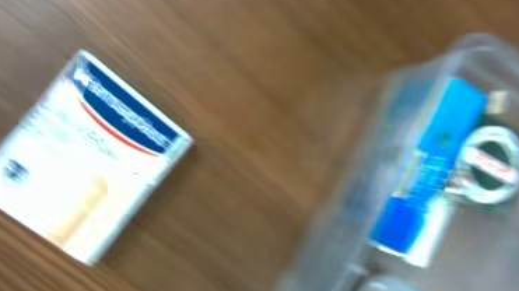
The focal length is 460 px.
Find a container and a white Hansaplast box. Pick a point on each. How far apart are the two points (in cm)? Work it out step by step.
Container: pixel (413, 280), depth ≈ 39.6 cm
White Hansaplast box: pixel (73, 171), depth ≈ 27.8 cm
Offset across the image ≈ 25.7 cm
Depth offset = 39.6 − 27.8 = 11.8 cm
Distance = √(offset across the image² + depth offset²) = √(25.7² + 11.8²) = 28.3 cm
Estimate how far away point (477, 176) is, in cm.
32.3
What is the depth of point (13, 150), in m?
0.269
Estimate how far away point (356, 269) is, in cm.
38.1
